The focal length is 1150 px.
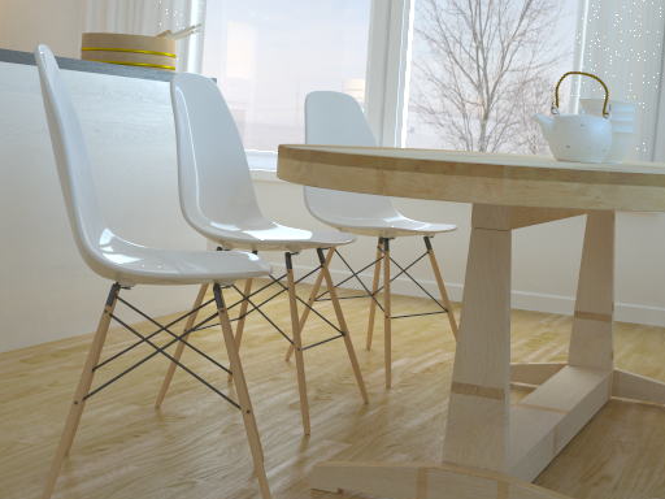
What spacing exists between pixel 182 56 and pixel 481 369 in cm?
389

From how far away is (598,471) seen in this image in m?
2.76

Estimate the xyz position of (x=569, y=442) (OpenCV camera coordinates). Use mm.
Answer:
(612, 496, 3008)

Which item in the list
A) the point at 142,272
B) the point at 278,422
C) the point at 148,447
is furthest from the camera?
the point at 278,422

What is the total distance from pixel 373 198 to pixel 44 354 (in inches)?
47.7

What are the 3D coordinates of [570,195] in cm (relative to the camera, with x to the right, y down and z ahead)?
(39, -9, 190)

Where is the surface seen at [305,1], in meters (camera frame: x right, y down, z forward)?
(-0.14, -1.25, 5.75)

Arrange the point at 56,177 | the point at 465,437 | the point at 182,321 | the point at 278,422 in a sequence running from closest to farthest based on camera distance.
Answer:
the point at 465,437 < the point at 278,422 < the point at 56,177 < the point at 182,321

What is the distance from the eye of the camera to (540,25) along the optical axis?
529 cm

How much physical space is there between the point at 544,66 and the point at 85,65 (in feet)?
7.63

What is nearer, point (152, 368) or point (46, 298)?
point (152, 368)

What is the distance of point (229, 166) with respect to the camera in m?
3.31

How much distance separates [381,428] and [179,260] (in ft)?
2.64

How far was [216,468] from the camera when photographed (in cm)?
259

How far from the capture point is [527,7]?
5309 mm

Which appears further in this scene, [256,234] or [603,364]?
[603,364]

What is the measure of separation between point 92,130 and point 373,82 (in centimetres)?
198

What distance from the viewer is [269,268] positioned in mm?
2383

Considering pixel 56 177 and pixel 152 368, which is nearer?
pixel 152 368

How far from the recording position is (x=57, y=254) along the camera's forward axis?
3.86 m

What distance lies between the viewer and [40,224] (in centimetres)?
376

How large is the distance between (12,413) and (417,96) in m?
3.11

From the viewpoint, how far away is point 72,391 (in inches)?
126
